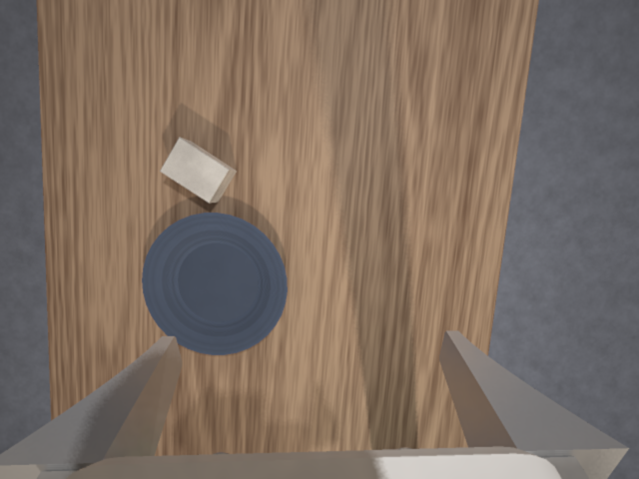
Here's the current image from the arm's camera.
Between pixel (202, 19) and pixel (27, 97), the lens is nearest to pixel (202, 19).
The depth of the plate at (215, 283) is 17.7 in.
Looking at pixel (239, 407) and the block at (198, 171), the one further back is pixel (239, 407).
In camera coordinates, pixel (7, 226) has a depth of 55.1 in.
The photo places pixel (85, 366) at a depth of 18.7 in.
